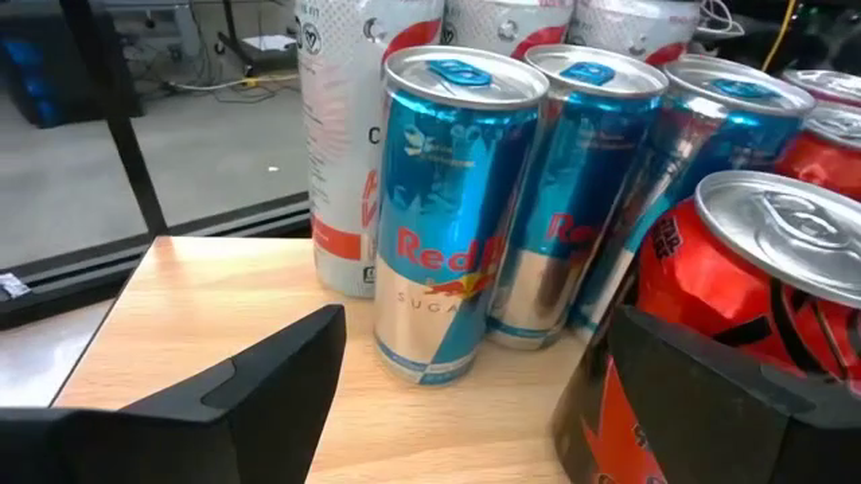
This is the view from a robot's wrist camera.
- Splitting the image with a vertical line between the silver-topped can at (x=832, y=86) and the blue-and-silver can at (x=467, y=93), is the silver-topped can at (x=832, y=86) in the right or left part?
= right
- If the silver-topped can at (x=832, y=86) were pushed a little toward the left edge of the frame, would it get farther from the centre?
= no
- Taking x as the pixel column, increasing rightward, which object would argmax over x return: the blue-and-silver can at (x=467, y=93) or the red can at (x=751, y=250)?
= the red can
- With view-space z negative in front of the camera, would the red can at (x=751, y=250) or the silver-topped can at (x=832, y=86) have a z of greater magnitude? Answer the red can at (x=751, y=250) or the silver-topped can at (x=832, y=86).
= the silver-topped can
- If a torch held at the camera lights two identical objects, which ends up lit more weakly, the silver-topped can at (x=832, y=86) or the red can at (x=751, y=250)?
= the silver-topped can
